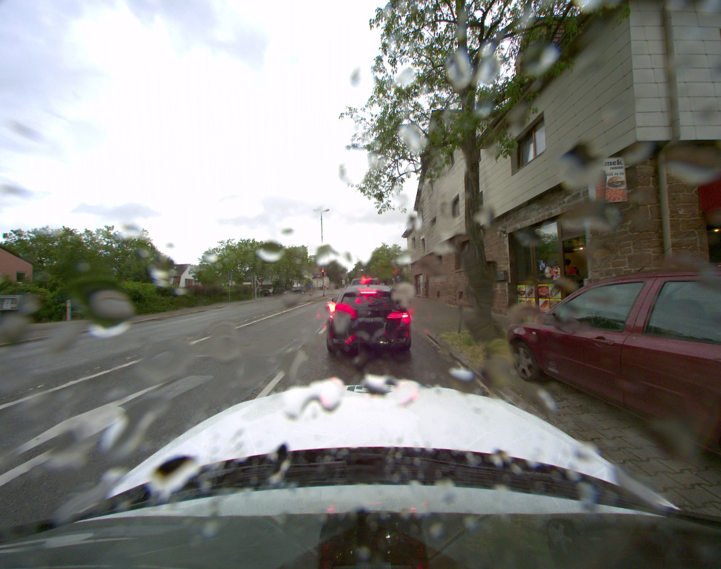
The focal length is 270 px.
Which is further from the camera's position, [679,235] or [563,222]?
[563,222]

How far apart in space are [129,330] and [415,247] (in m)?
19.6

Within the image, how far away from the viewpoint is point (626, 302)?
2.46 metres

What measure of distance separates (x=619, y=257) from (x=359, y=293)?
18.2 ft

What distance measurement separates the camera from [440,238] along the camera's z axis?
54.9 ft

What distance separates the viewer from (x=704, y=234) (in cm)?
546

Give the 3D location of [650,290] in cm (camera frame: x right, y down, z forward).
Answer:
(248, 6, 235)

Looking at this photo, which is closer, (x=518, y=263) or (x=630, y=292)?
(x=630, y=292)

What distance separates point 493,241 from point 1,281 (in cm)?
3208

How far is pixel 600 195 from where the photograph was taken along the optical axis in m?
5.37

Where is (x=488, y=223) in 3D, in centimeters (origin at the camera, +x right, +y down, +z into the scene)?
(509, -243, 1122)

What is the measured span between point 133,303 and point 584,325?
22.3 m

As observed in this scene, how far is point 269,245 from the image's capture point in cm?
5722

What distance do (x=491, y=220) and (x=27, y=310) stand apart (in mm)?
25569

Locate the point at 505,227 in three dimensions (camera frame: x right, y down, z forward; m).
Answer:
(5.12, -2.01, 9.85)

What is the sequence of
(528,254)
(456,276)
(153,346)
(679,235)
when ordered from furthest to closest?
(456,276), (528,254), (153,346), (679,235)

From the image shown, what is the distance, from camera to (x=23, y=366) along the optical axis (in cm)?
566

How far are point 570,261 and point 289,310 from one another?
13496 mm

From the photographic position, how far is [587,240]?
6431 millimetres

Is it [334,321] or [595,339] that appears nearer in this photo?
[595,339]

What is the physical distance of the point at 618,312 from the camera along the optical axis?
2.45m

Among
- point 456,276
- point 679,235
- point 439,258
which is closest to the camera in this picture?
point 679,235

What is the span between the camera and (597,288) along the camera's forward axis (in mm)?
2757
